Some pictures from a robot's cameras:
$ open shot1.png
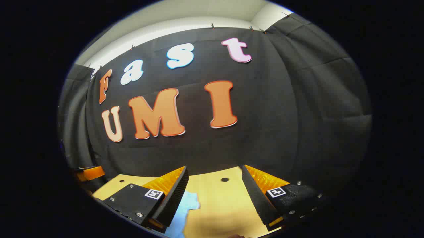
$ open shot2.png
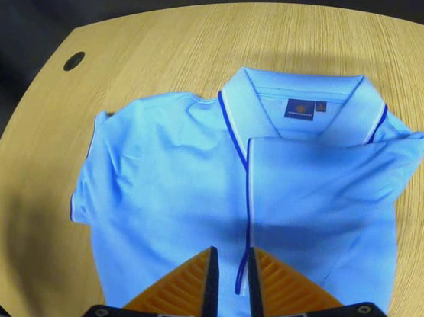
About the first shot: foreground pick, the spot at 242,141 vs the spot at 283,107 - the spot at 283,107
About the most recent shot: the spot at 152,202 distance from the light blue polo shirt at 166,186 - 23 millimeters
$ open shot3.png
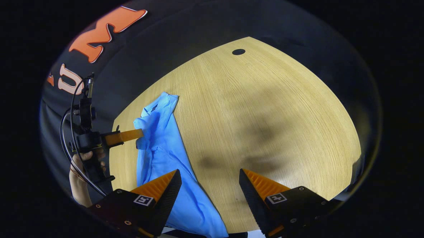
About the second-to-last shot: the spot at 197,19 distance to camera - 348 millimeters
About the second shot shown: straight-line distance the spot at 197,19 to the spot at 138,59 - 128 millimeters
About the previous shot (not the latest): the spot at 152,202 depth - 233 millimeters
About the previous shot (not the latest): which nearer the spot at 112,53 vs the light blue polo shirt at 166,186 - the light blue polo shirt at 166,186
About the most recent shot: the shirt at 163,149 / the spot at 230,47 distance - 517 millimeters
